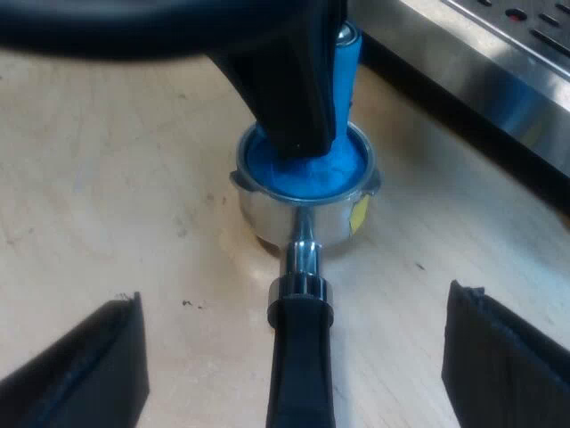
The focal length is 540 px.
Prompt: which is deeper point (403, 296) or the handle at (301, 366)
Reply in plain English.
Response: Point (403, 296) sits farther back.

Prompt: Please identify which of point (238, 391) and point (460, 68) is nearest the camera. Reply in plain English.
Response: Closer: point (238, 391)

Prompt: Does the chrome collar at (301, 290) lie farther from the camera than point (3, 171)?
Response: No

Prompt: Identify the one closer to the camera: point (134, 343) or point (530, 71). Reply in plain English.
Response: Closer: point (134, 343)

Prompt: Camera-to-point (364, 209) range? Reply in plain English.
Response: Its depth is about 23.8 cm.

